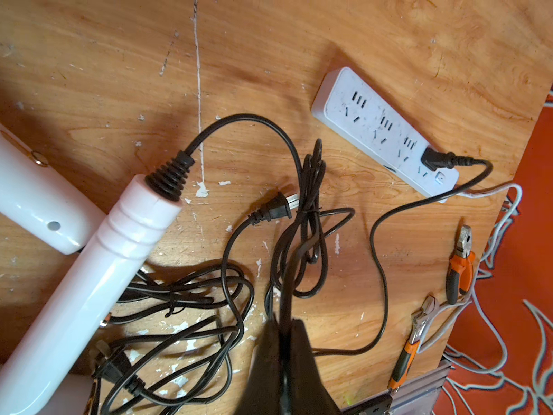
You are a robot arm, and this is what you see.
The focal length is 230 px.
Query: Where along the depth axis is the point at (153,54), counting from the camera, in inches?
Result: around 6.5 inches
Query: In this image, is the point at (402,65) over 17 inches away from the camera?
Result: nope
Query: depth from camera for the point at (498,181)
(Unit: inches)
Result: around 15.7 inches
Query: depth check: the point at (325,29) beyond the point at (165,15)?
Result: yep
Query: How far back from the lens is the point at (14,278), in inches?
Result: around 6.9 inches
Query: please estimate depth for the point at (141,67)
(Unit: inches)
Result: around 6.4 inches
